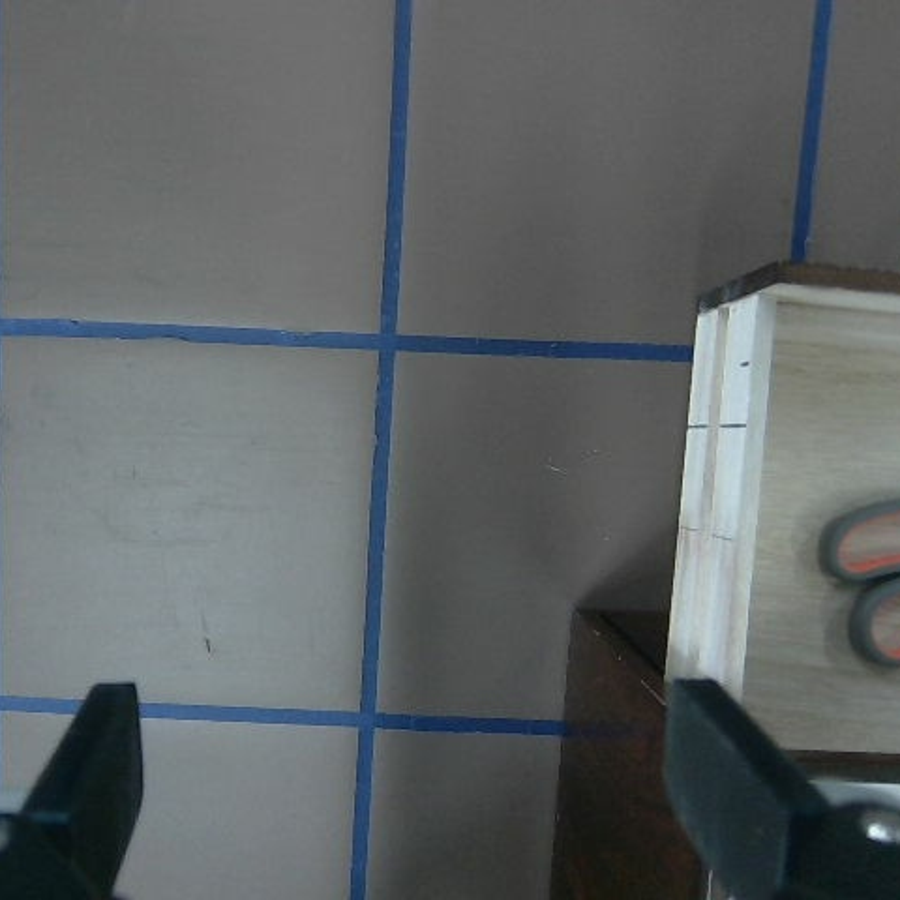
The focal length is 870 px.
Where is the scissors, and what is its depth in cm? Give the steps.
Location: (874, 548)
Opposite edges: (872, 505), (872, 660)
Size in the image = 660 - 505 = 155 px
True size ≈ 7.5 cm
Depth = focal length × true size / size in the image = 870 × 7.5 / 155 = 42.1 cm
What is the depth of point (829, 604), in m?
0.42
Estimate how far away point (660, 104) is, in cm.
51.5
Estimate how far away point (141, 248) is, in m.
0.53
